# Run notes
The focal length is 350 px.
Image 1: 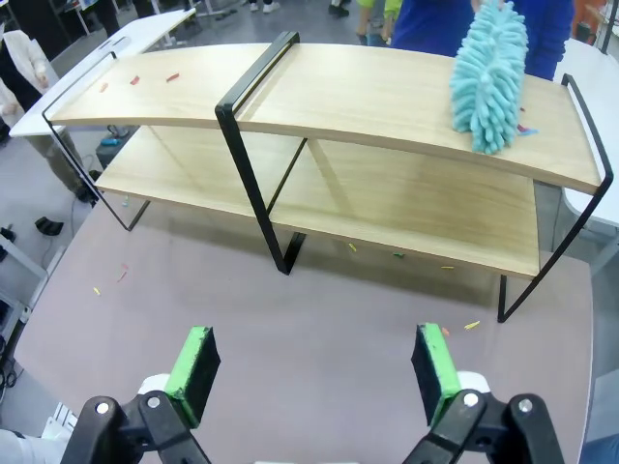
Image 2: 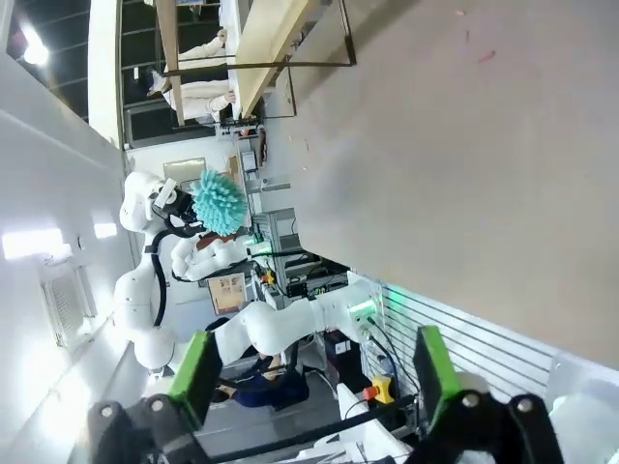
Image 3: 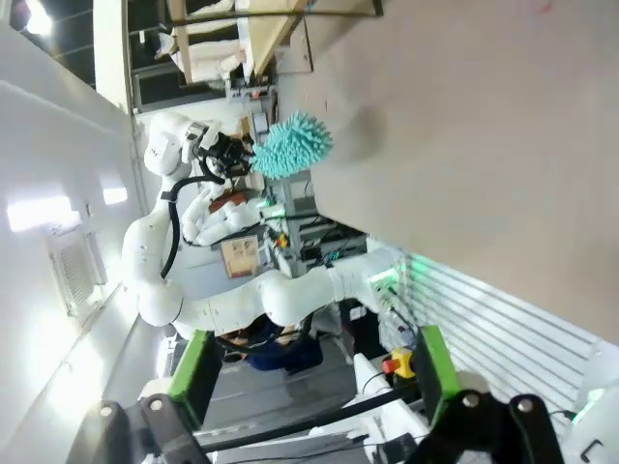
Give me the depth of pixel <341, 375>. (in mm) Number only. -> 3634
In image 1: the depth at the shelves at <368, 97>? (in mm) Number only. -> 354
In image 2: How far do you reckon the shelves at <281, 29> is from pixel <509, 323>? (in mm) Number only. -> 530
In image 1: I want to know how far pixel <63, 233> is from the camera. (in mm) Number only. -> 2115
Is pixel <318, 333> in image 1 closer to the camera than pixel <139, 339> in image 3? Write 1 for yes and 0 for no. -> 1
